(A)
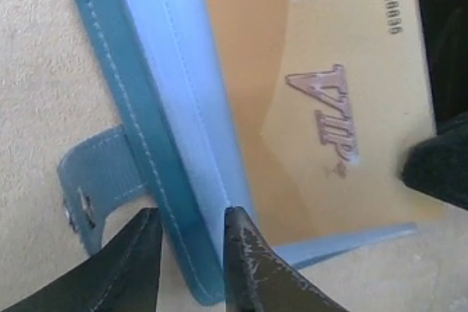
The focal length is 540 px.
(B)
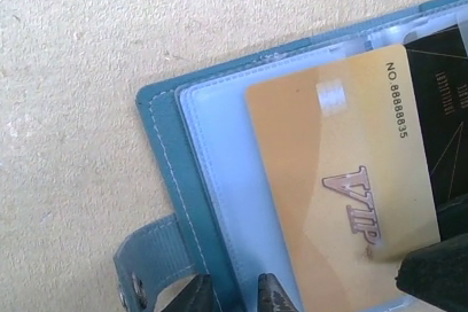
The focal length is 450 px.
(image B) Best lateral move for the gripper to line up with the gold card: right.
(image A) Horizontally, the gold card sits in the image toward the right.
